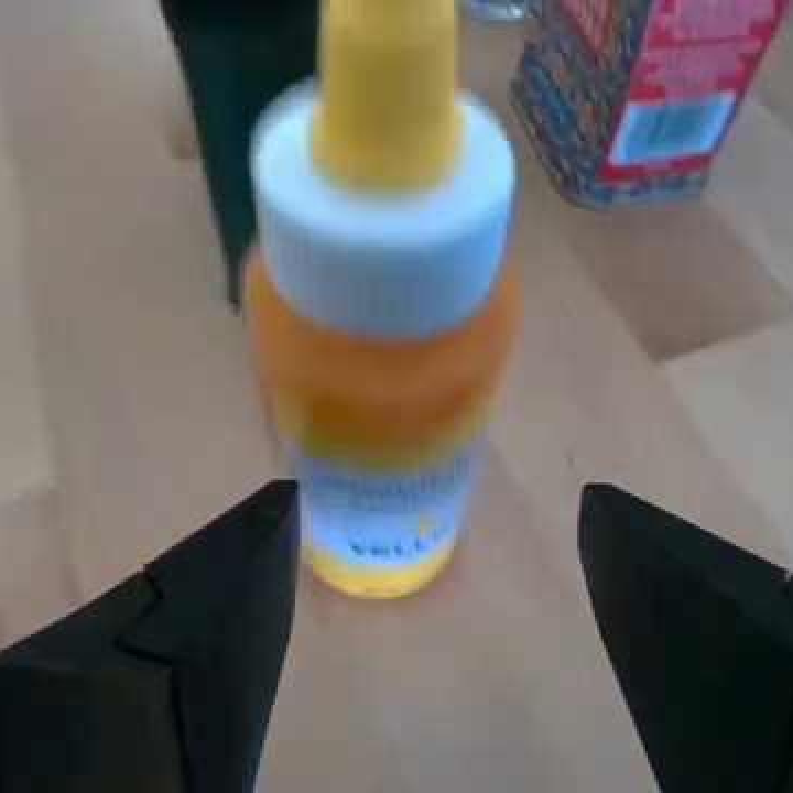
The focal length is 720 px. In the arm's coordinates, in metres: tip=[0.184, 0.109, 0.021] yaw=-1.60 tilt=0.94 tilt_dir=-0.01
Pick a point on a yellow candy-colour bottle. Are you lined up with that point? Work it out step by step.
Yellow candy-colour bottle: pixel (379, 283)
Where the gripper would land, going straight down: (448, 514)
Gap right in the picture ≈ -0.009 m
Gap up in the picture ≈ 0.005 m
Picture right, in the arm's axes = (cos(yaw), sin(yaw)) = (cos(-1.60), sin(-1.60)) = (-0.029, -1.000)
Picture up, in the arm's axes = (-sin(yaw), cos(yaw)) = (1.000, -0.029)
Move = gap right × picture right + gap up × picture up = -0.009 × (-0.029, -1.000) + 0.005 × (1.000, -0.029) = (0.005, 0.009) m
Goal = tip + move = (0.184, 0.109) + (0.005, 0.009) = (0.189, 0.118) m
Distance to move = √(0.005² + 0.009²) = 0.010 m
Lined up (within 0.02 m)? 0.010 < 0.02, so yes
